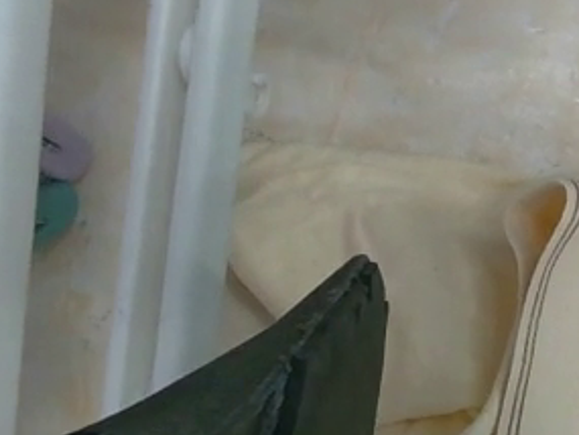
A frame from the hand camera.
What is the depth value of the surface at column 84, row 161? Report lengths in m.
0.282 metres
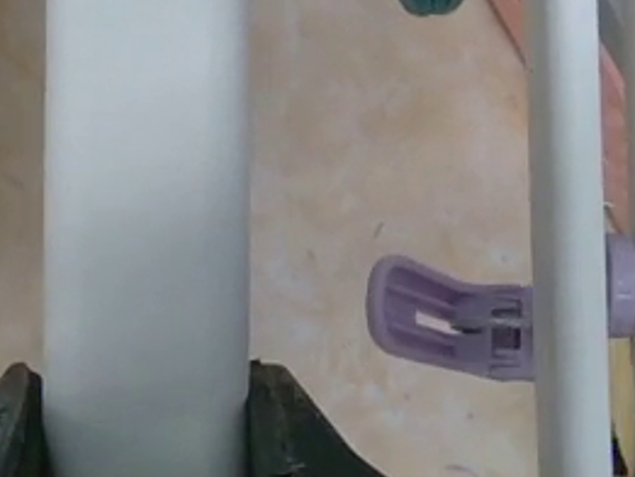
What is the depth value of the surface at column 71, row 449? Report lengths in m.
0.120 metres
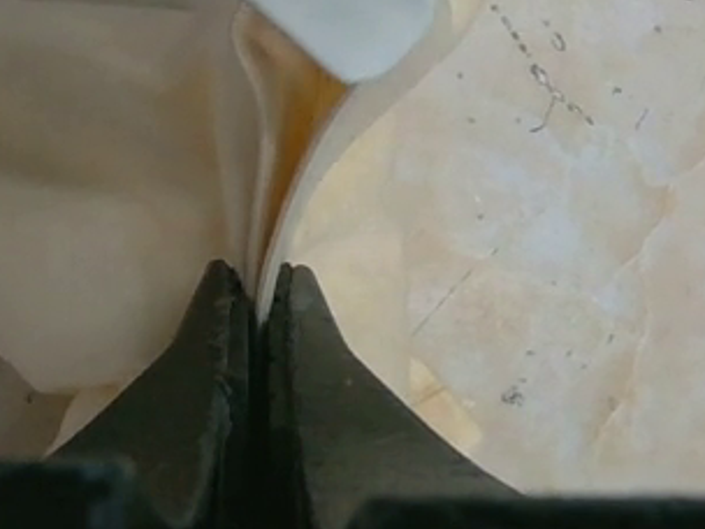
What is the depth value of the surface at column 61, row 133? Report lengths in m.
0.177 metres
